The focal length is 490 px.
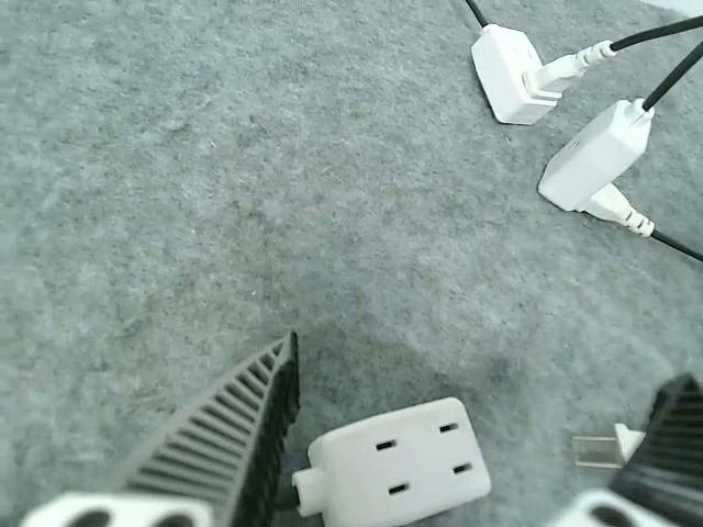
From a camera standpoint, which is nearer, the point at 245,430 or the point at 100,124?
the point at 245,430

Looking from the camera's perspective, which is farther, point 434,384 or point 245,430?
point 434,384

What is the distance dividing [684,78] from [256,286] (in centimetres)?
37.4

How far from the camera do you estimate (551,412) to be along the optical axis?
0.19 metres

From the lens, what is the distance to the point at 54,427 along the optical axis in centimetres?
13.6

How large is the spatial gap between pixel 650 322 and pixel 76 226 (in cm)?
24.3

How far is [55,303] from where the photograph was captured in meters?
0.15

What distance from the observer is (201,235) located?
6.95 inches

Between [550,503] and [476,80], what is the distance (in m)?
0.21

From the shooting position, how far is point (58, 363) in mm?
143

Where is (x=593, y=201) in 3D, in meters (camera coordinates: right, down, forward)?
(0.119, -0.031, 0.243)

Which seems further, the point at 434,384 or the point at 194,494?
the point at 434,384

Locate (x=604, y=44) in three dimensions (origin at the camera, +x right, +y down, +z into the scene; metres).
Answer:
(0.113, -0.098, 0.220)

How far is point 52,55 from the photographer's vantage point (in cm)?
19.3

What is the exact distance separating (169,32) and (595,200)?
21.3 centimetres

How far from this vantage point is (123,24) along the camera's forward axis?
0.700ft

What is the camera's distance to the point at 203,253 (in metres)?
0.17
